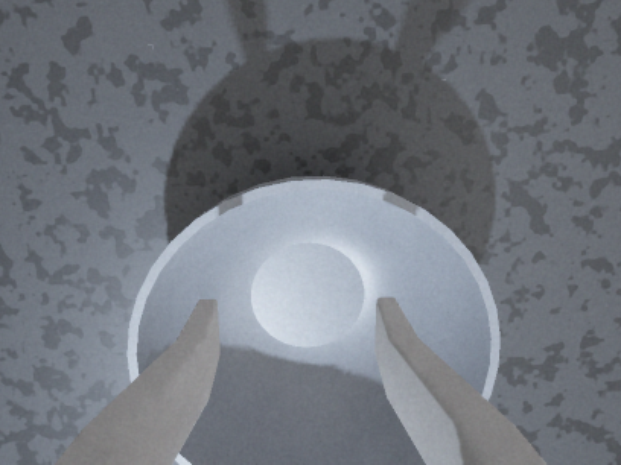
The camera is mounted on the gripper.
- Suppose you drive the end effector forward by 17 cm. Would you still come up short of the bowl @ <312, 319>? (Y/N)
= N
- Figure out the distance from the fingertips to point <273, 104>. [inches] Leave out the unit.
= 3.7
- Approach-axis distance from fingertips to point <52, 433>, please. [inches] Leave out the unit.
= 2.9
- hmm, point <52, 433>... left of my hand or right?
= left
